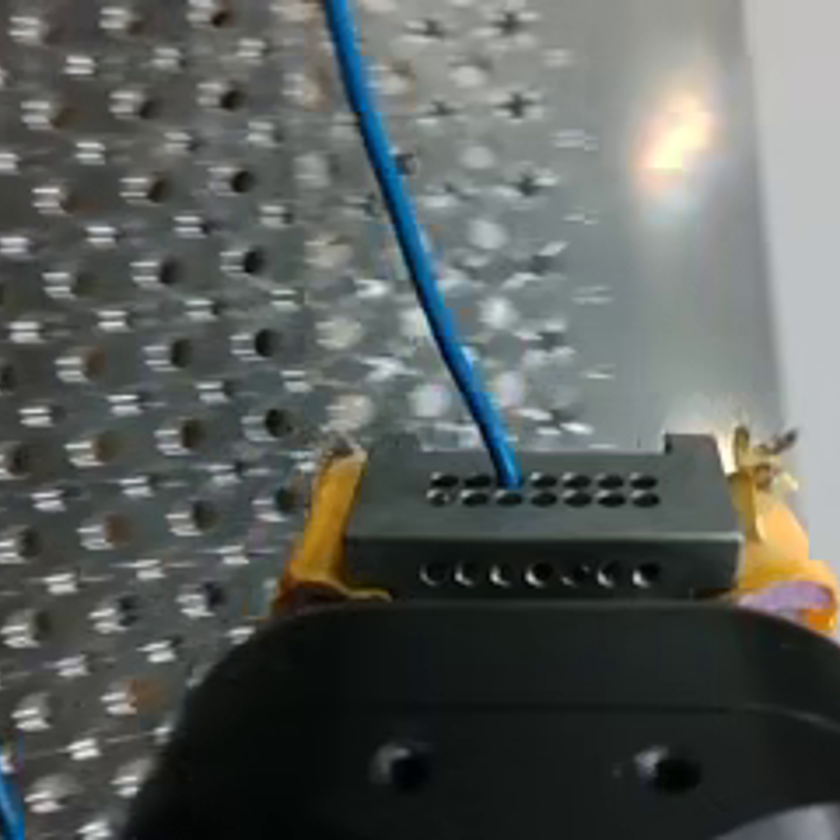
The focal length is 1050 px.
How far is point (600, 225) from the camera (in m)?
0.283
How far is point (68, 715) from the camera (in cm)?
25.7
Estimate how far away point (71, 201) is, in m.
0.257
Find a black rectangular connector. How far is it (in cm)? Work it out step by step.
Pixel: (617, 523)
Edges: (351, 516), (733, 516)
Size in pixels = 733 - 351 = 382 px
Physical size ≈ 4.0 cm
Distance = focal length · physical size / size in pixels = 1050 · 4.0 / 382 = 11.0 cm
